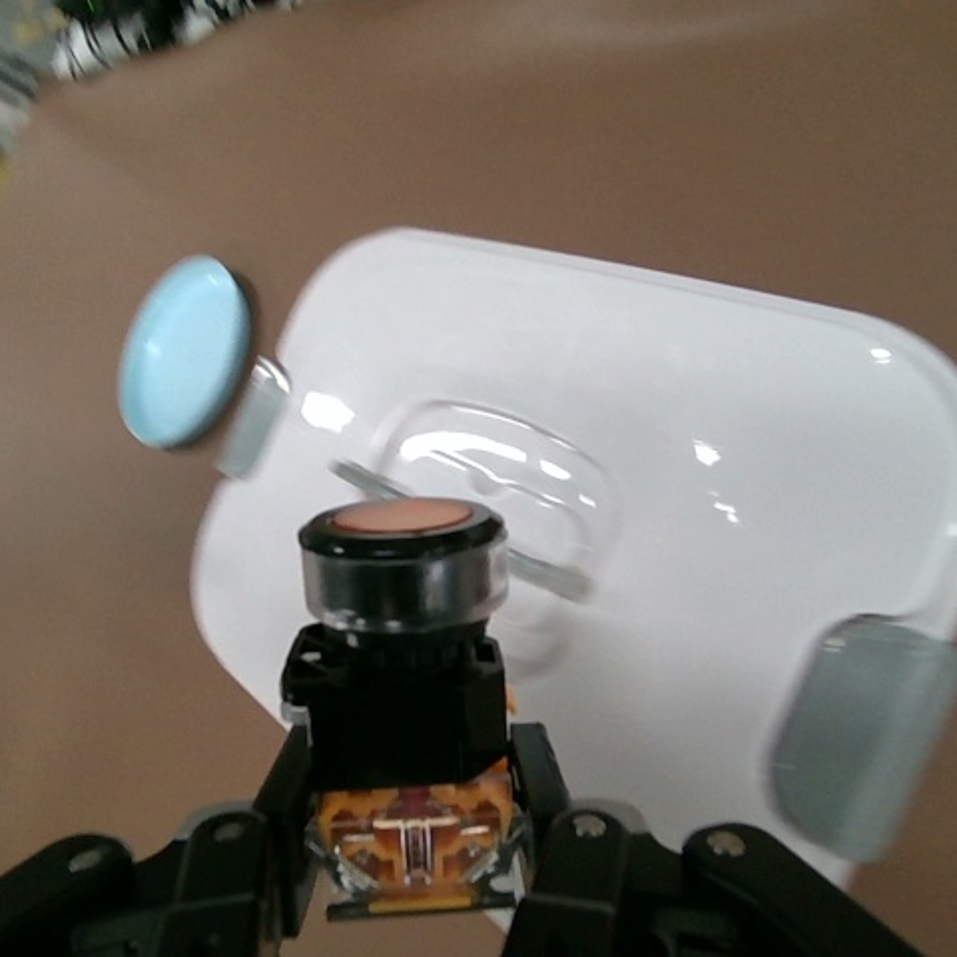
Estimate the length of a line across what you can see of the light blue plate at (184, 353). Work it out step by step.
Real size ~ 17.9 cm
Edges: (144, 441), (224, 267)
Apparent size = sqrt((224 - 144)**2 + (441 - 267)**2) = 192 px
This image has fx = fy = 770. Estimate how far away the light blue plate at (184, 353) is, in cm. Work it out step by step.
Distance = focal length * real size / apparent size = 770 * 17.9 / 192 = 71.8 cm
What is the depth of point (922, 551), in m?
0.21
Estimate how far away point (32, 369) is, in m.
0.95
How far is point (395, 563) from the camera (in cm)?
11.8
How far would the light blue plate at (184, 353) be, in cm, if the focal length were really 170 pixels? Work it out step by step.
Distance = focal length * real size / apparent size = 170 * 17.9 / 192 = 15.8 cm
